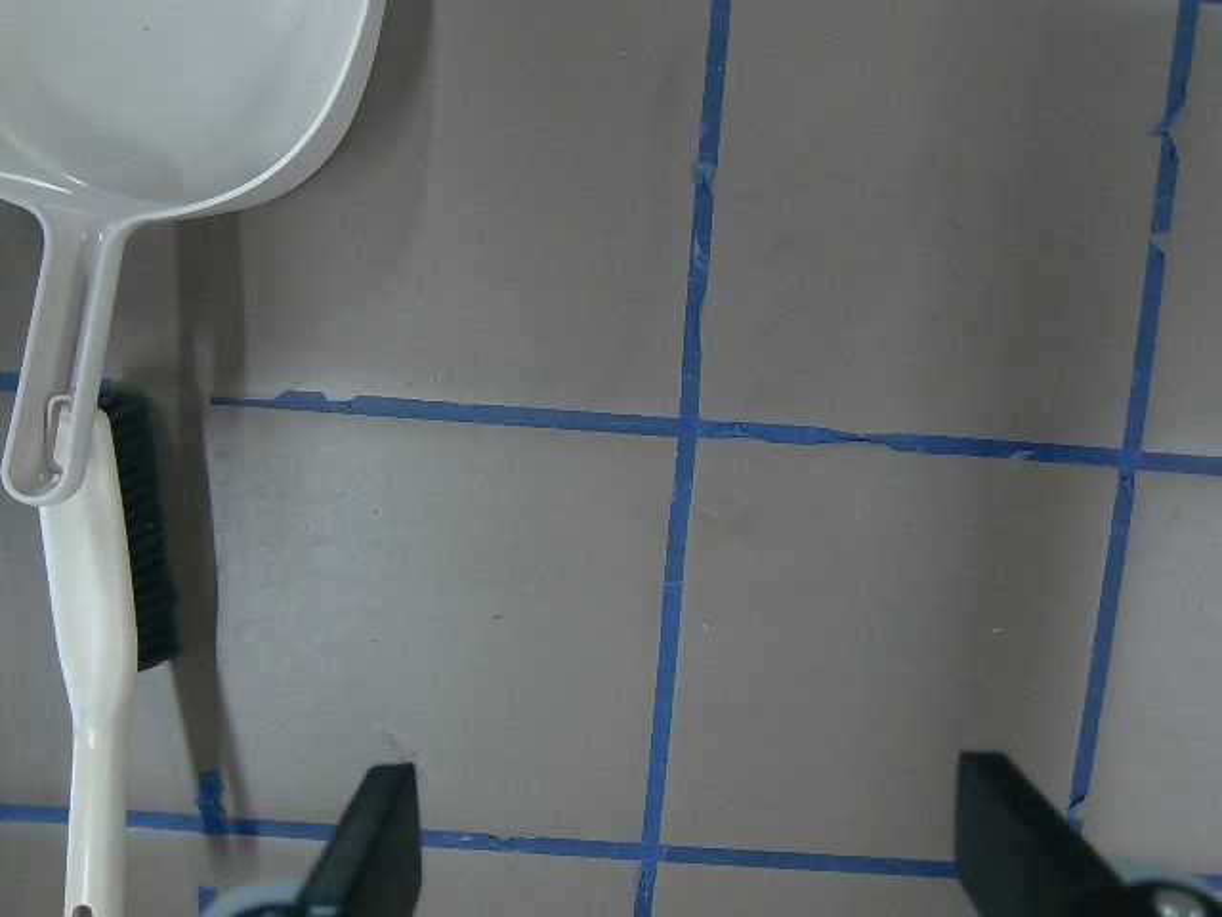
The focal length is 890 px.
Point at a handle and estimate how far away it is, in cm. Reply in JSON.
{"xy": [83, 247], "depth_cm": 38.6}
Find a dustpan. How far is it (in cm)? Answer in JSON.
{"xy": [149, 109], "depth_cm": 43.9}
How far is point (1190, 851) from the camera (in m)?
0.50
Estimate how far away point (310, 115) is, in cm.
44.0
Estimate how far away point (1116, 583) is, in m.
0.48
